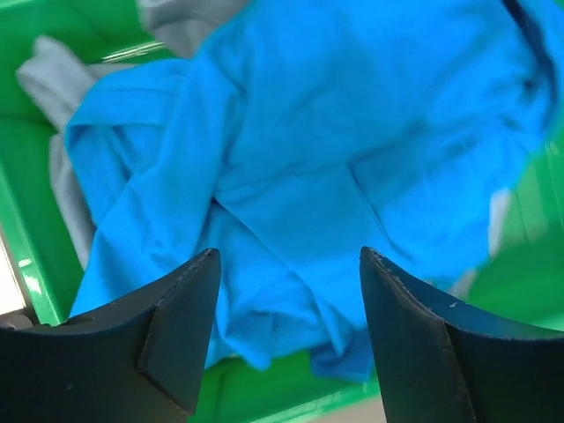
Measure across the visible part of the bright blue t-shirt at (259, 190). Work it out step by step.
Physical span: about 24.6 cm
Edges: (55, 190), (508, 190)
Apparent span = 508 - 55 = 453 px
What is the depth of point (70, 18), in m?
0.175
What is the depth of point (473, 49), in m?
0.168
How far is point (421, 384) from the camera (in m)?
0.079
